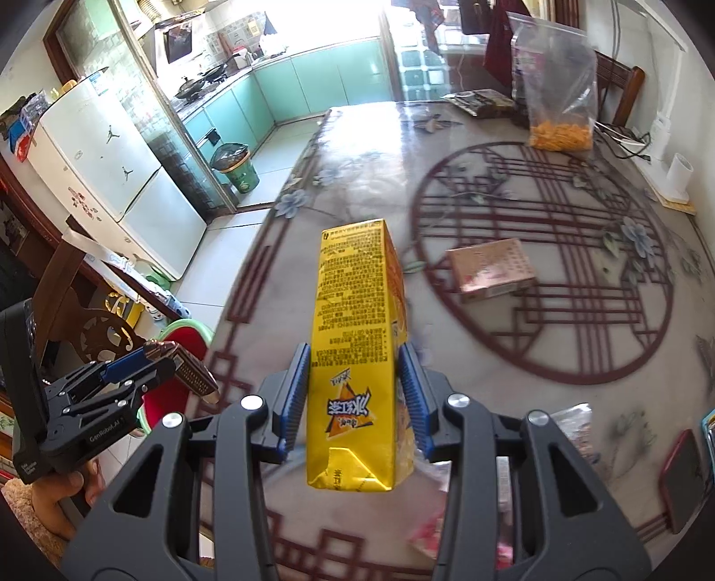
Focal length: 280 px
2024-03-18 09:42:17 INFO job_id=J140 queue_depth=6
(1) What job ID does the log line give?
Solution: The job ID in the log line is J140.
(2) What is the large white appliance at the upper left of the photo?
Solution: A refrigerator
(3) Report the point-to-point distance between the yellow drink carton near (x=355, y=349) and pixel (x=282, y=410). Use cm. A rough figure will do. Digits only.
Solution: 4
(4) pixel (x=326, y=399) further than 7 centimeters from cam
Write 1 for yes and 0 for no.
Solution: 1
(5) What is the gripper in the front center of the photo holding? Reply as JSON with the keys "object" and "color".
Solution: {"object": "drink carton", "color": "yellow"}
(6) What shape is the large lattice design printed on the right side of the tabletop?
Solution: A circle
